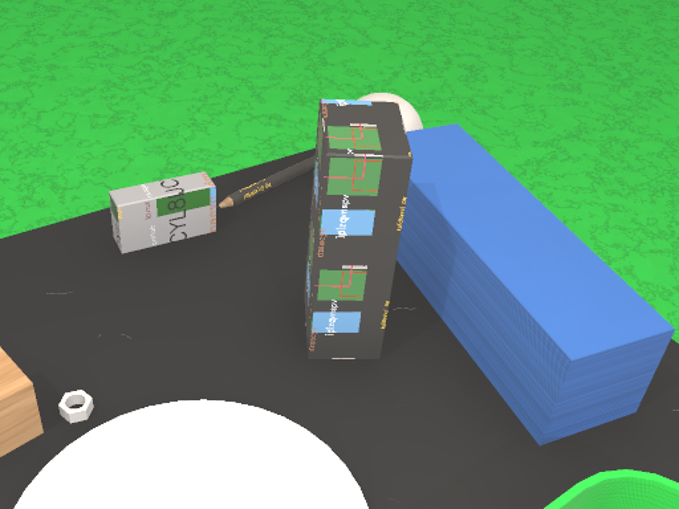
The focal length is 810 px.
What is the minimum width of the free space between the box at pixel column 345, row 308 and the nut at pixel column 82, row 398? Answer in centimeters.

10.6

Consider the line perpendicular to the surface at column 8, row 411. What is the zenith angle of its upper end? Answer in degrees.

90

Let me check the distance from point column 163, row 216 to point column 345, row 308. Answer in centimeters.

13.4

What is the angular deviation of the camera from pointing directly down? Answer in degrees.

52

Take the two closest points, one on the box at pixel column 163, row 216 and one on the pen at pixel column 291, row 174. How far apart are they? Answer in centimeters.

0.7

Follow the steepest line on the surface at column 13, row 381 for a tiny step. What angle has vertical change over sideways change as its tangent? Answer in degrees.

0

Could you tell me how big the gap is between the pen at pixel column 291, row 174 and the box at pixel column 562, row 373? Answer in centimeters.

5.7

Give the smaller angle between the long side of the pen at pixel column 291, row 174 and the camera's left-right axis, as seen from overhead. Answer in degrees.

46

